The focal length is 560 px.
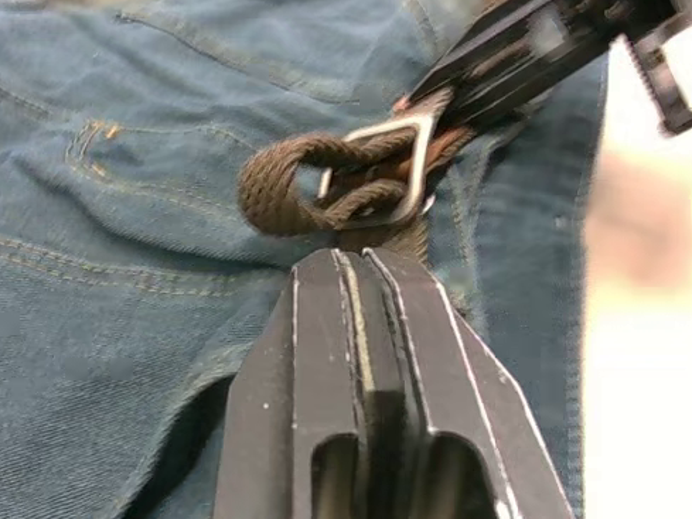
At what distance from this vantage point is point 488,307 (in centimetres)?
20.3

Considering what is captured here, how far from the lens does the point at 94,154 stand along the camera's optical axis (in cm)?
24.5

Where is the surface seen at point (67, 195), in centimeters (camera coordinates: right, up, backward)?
(-11.8, 2.7, -23.0)

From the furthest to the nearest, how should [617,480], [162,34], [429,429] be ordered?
[162,34], [617,480], [429,429]

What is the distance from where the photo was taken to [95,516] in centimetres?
14.6

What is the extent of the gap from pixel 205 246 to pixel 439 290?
15.1 centimetres

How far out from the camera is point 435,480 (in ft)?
0.20

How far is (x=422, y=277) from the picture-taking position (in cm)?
7.7

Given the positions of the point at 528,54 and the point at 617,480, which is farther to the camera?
the point at 528,54

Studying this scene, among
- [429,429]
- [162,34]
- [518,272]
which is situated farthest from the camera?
[162,34]

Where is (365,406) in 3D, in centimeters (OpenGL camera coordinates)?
(0.2, -1.6, -6.3)

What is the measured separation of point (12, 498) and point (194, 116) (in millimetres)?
182

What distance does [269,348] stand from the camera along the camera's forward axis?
0.220 ft

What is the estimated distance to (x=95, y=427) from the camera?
0.17 metres

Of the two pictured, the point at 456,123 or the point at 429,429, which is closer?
the point at 429,429

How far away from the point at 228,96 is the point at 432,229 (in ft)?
0.45

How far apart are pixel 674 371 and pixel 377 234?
0.385 feet

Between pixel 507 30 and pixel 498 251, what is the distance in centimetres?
8.4

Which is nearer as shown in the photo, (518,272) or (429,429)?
(429,429)

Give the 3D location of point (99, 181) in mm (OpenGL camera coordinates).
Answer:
(-105, 33, -232)

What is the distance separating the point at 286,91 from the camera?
0.947 feet

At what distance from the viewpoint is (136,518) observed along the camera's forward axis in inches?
5.94

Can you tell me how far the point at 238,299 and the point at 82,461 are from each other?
0.234 ft
